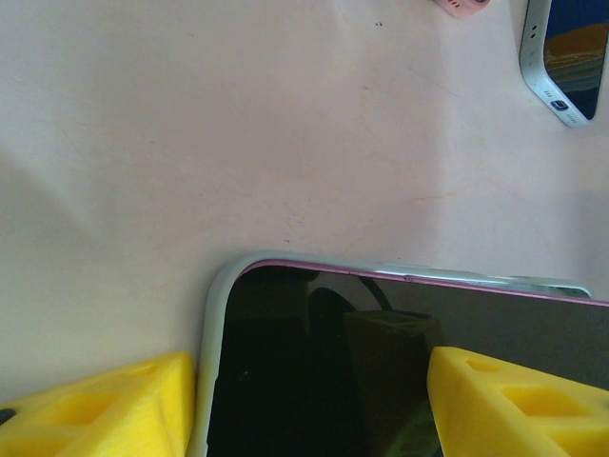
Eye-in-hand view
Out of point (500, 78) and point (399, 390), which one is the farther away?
Point (500, 78) is the more distant one.
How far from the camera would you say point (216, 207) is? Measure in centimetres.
10 cm.
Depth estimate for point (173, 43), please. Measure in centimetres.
9 cm from the camera.
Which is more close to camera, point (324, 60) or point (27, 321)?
Point (27, 321), it seems.
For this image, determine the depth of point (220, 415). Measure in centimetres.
Depth: 9 cm.
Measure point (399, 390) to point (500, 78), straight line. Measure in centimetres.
approx 15 cm
